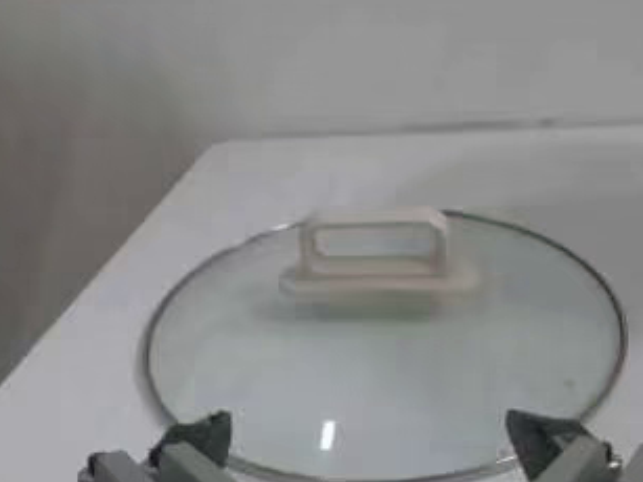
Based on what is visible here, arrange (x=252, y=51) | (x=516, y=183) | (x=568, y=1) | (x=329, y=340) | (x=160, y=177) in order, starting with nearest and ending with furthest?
(x=329, y=340) < (x=516, y=183) < (x=568, y=1) < (x=252, y=51) < (x=160, y=177)

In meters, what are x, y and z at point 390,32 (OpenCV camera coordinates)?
(0.069, -0.207, 0.692)

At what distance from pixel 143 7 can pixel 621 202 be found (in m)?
0.503

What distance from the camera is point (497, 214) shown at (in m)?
0.535

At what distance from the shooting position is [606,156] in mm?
621

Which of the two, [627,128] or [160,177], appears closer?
[627,128]

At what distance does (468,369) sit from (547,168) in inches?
12.00

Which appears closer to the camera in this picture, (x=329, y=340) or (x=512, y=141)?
(x=329, y=340)

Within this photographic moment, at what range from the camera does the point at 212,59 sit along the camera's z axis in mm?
732

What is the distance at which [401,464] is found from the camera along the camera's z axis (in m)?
0.309

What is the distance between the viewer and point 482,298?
426 millimetres

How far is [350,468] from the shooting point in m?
0.309

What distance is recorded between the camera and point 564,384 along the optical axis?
1.133 ft

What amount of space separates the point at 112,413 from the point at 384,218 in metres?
0.182

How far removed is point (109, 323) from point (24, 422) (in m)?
0.093

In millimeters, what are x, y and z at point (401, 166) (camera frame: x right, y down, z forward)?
(75, -69, 649)

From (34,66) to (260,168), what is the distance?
0.296 meters

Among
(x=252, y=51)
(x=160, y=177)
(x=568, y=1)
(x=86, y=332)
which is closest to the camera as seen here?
(x=86, y=332)

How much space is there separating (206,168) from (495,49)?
0.310 metres

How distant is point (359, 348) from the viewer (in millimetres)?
390

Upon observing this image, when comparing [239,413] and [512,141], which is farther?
[512,141]

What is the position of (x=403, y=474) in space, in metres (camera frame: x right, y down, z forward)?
(0.036, 0.104, 0.302)

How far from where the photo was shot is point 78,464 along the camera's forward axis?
331 mm
